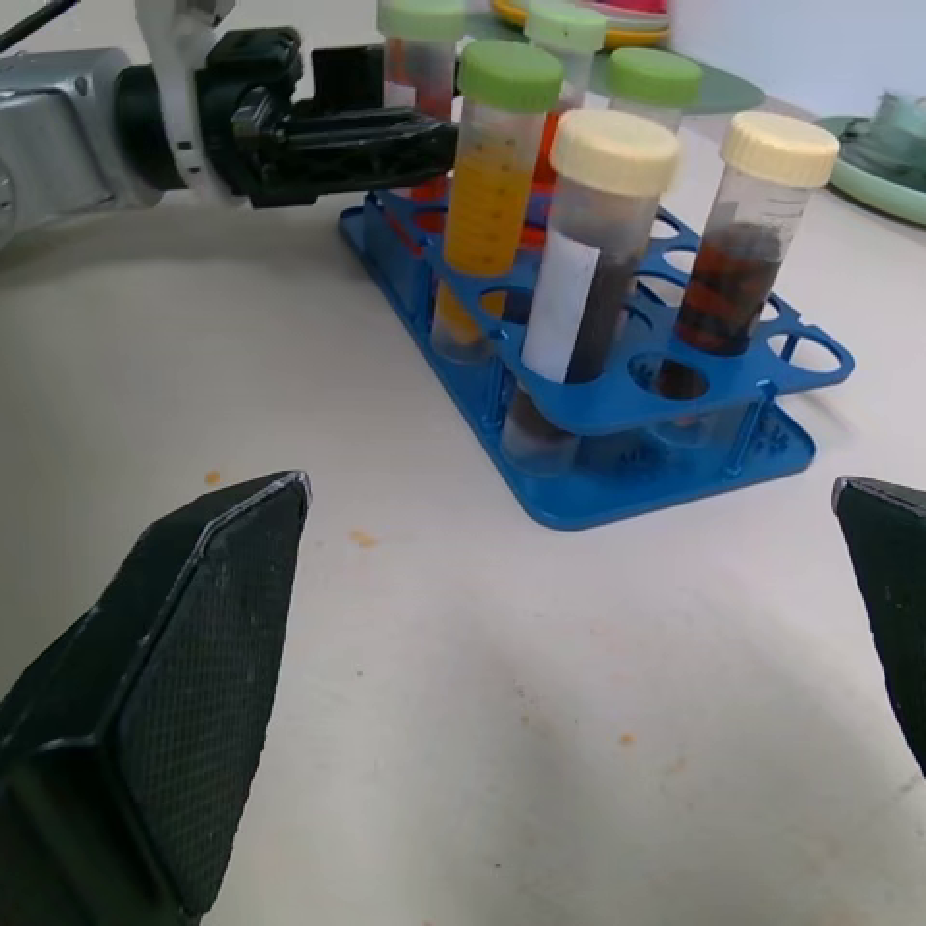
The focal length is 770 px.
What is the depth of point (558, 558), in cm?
24.1
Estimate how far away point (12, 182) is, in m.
0.286
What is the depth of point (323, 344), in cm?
31.3
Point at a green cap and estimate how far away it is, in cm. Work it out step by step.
Pixel: (506, 76)
Edge pixels: (460, 76), (562, 76)
Apparent size = 562 - 460 = 102 px
Real size ≈ 3.4 cm
Depth = focal length × real size / apparent size = 770 × 3.4 / 102 = 25.7 cm
